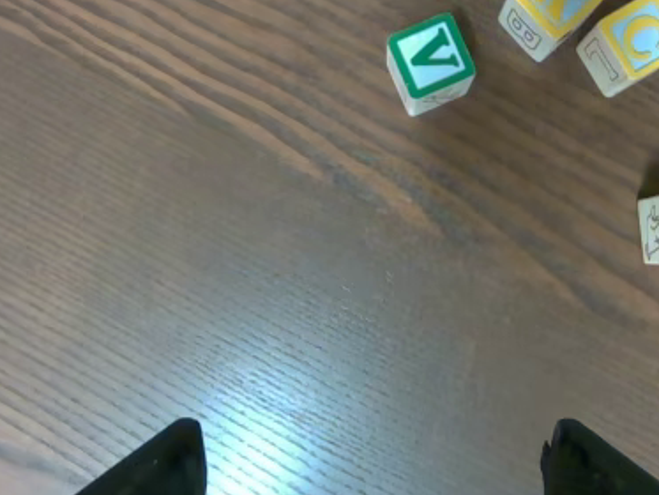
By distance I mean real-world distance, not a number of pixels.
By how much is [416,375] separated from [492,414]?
41mm

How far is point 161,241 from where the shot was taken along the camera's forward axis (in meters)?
0.286

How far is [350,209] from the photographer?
0.277 m

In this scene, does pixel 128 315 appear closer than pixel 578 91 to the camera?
No

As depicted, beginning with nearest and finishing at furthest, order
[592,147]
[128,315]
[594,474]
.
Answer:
[594,474], [592,147], [128,315]

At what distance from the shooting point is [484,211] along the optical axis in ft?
0.885

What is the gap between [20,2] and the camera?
296 millimetres

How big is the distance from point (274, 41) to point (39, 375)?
20.1 centimetres

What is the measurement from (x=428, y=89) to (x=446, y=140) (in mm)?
36

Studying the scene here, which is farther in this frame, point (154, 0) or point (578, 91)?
point (154, 0)

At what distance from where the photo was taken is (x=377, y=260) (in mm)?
275

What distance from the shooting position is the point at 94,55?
29.2 cm

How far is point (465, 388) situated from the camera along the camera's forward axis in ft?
0.884

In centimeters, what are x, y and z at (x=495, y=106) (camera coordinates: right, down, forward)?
(8.0, -6.7, 27.0)

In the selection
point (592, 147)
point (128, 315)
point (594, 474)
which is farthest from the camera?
point (128, 315)

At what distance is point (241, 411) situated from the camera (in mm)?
281

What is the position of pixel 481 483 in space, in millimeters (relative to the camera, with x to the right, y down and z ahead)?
(73, 113, 268)

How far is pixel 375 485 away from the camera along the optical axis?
0.896 feet

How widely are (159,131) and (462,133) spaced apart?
0.147 meters

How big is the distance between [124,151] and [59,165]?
0.111 ft

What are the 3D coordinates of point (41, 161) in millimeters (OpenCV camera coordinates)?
(-142, -42, 293)

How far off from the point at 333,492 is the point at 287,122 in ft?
0.589
